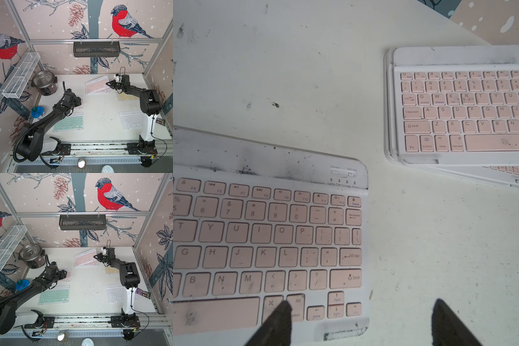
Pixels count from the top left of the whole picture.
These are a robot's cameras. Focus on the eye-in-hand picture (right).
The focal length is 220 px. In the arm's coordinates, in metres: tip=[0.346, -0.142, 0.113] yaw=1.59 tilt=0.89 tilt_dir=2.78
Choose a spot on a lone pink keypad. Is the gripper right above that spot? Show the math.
Lone pink keypad: at (204, 239)
Going straight down, the gripper lands at: (314, 291)
Offset right in the picture ≈ -0.080 m
Offset up in the picture ≈ 0.035 m
Picture right, in the arm's axes = (cos(yaw), sin(yaw)) = (cos(1.59), sin(1.59)) = (-0.019, 1.000)
Picture up, in the arm's axes = (-sin(yaw), cos(yaw)) = (-1.000, -0.019)
Move = offset right × picture right + offset up × picture up = -0.080 × (-0.019, 1.000) + 0.035 × (-1.000, -0.019) = (-0.033, -0.081) m
New position = tip + move = (0.346, -0.142) + (-0.033, -0.081) = (0.313, -0.223) m
Length of the move = √((-0.033)² + (-0.081)²) = 0.087 m
Lined up (within 0.02 m)? 0.087 ≥ 0.02, so no
